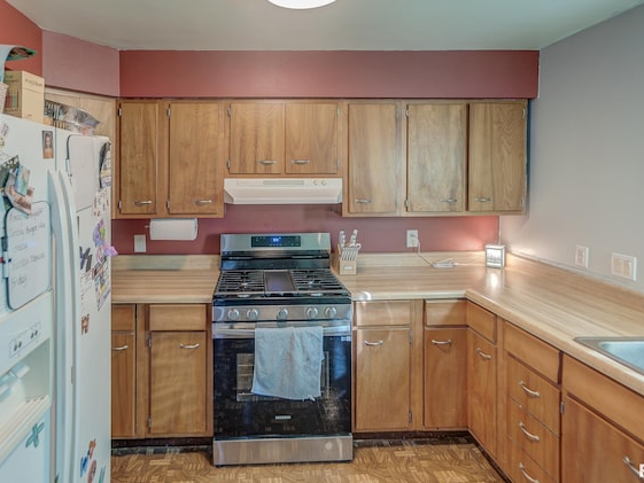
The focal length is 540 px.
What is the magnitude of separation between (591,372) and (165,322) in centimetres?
201

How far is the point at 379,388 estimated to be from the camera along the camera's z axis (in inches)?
116

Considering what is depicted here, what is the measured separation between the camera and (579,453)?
187cm

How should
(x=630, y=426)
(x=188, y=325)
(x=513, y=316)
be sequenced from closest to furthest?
(x=630, y=426)
(x=513, y=316)
(x=188, y=325)

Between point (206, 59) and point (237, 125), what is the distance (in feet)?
1.38

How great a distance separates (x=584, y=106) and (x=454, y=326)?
1336 mm

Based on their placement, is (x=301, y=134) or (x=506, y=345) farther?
(x=301, y=134)

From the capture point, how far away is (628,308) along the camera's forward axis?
2400 millimetres

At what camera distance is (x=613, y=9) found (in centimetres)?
246

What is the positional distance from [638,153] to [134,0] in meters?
2.32

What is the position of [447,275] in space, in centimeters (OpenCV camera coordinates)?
(77, 21, 333)

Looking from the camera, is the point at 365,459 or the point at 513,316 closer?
the point at 513,316

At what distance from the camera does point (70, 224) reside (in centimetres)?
149

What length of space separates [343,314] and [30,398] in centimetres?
169

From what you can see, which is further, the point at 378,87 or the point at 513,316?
the point at 378,87

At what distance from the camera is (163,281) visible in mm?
3167

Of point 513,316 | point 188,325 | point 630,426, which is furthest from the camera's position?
point 188,325

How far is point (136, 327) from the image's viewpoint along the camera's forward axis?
9.38 feet

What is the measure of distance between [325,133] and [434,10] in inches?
38.0

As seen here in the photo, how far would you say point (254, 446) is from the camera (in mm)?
2819

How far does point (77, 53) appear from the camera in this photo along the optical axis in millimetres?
2973

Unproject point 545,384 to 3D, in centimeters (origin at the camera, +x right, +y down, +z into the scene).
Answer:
(87, 56, 211)

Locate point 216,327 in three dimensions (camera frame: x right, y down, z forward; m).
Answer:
(-0.54, 0.44, 2.78)
